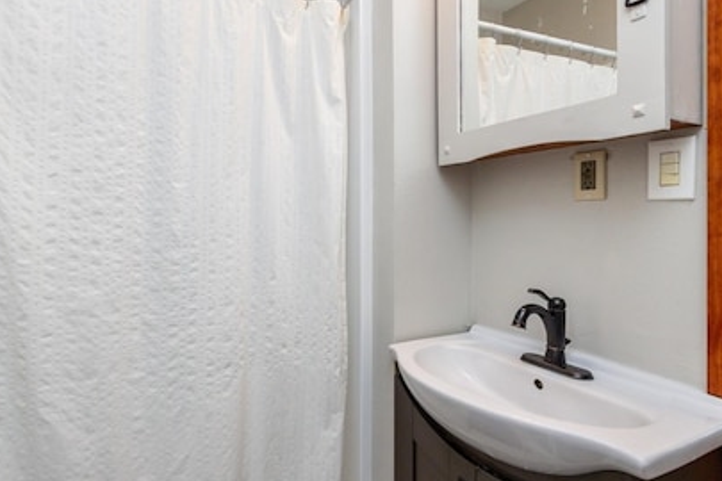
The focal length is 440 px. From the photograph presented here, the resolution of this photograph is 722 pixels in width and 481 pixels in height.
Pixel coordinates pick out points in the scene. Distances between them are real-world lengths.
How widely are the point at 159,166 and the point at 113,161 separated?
11 centimetres

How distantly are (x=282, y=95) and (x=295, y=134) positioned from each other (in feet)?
0.38

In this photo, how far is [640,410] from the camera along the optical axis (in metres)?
0.94

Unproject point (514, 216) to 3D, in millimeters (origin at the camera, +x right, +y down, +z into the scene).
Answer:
(411, -73, 1315)

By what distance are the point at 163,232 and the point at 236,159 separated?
0.28 metres

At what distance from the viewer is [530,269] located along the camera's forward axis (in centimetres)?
128

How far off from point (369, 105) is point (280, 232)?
1.57ft

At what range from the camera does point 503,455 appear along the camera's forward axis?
0.91 m

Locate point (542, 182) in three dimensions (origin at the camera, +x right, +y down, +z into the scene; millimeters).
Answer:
(462, -159, 1245)

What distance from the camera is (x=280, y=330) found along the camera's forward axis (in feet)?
4.05

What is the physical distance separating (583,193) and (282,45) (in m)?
0.87

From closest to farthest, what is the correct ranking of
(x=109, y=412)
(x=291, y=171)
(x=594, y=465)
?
(x=594, y=465) < (x=109, y=412) < (x=291, y=171)

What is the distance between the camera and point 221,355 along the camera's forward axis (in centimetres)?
113

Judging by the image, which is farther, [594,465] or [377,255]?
[377,255]

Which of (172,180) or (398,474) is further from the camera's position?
(398,474)

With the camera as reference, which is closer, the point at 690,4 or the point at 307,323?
the point at 690,4

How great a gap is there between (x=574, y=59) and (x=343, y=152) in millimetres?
609

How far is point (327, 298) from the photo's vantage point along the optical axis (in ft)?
4.27

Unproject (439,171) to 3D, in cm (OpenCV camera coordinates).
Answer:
(22, -21, 136)

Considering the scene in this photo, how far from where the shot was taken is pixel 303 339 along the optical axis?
1273 mm

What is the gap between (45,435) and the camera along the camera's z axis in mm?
903

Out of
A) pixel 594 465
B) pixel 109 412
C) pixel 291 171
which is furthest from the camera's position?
pixel 291 171

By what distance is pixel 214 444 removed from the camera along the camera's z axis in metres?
1.12
